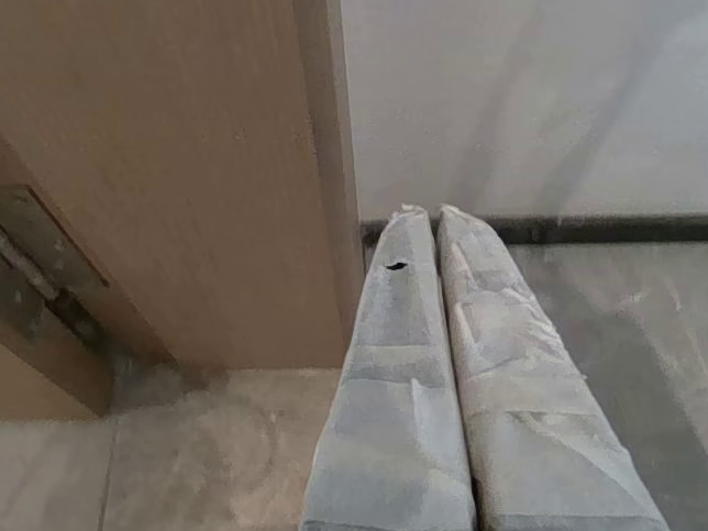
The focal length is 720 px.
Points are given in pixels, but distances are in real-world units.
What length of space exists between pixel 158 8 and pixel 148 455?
0.517m

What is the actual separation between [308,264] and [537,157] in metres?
0.281

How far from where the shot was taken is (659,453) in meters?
0.713

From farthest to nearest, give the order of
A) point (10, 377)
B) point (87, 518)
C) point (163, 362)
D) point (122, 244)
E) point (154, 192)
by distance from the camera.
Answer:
point (163, 362)
point (87, 518)
point (10, 377)
point (122, 244)
point (154, 192)

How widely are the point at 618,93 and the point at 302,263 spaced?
12.29 inches

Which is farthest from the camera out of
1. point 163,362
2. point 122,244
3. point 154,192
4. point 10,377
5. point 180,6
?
point 163,362

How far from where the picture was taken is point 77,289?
613 mm

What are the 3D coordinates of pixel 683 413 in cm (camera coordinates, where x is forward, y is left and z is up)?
(73.2, -34.1, -15.4)

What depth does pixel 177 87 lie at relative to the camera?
14.68 inches

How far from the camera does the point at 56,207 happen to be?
499mm

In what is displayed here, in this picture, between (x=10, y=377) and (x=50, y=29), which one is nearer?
(x=50, y=29)

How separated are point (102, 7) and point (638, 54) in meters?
0.423

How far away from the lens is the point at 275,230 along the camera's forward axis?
50.2 cm

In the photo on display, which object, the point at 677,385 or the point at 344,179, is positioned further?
the point at 677,385

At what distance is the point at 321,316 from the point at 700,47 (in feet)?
1.255

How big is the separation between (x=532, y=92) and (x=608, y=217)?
9.66 inches

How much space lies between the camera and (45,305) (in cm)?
61.0

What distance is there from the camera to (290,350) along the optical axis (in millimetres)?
712

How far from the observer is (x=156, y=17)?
13.09 inches

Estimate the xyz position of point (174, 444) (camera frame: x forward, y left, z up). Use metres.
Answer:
(0.732, 0.183, -0.183)

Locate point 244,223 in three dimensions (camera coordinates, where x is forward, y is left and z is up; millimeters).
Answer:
(493, 75, 28)

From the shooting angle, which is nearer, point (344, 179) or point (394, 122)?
point (344, 179)

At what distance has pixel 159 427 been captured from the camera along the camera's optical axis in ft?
2.419
